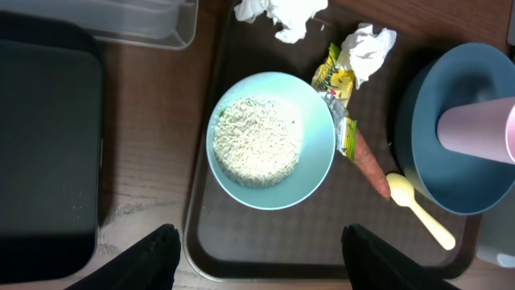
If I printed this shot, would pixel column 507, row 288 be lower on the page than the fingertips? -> yes
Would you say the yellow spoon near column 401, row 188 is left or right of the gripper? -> right
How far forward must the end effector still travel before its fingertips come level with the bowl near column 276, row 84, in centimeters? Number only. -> 16.7
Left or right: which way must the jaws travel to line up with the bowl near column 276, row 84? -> right
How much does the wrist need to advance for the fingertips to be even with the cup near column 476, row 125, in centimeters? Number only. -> 19.9
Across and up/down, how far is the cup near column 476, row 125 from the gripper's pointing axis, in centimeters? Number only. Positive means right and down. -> [+24.3, +3.4]
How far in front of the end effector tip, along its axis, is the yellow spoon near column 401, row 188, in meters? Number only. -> 0.193
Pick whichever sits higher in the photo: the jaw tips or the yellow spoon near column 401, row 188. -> the yellow spoon near column 401, row 188
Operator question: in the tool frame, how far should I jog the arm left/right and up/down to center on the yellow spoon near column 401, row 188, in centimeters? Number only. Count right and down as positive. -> [+17.4, +11.4]
